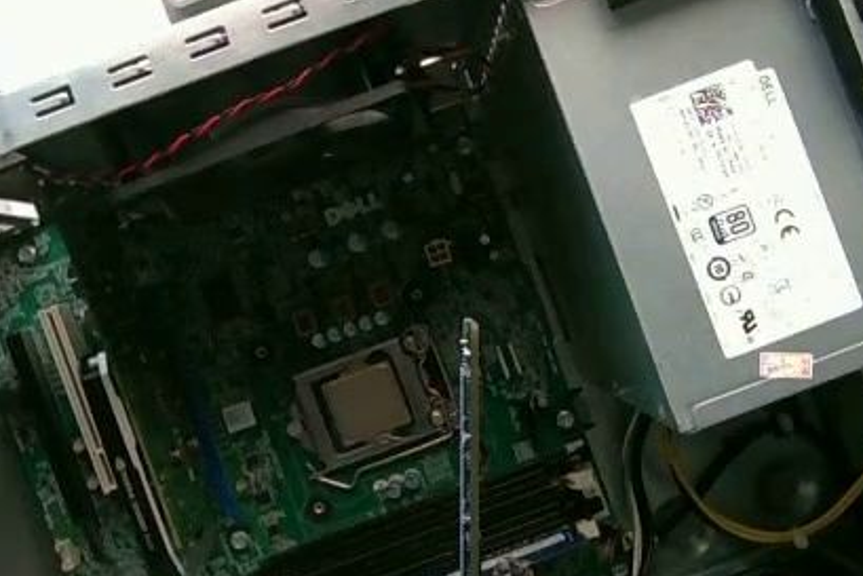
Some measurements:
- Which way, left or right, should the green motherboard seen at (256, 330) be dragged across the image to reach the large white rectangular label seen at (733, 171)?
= right
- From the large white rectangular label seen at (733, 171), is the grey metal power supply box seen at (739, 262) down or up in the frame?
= down
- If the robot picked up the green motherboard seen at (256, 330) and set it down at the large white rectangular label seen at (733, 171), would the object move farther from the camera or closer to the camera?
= closer
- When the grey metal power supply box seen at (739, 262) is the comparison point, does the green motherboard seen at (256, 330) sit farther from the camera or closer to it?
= farther
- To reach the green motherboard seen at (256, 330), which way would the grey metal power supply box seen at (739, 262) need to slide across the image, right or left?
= left
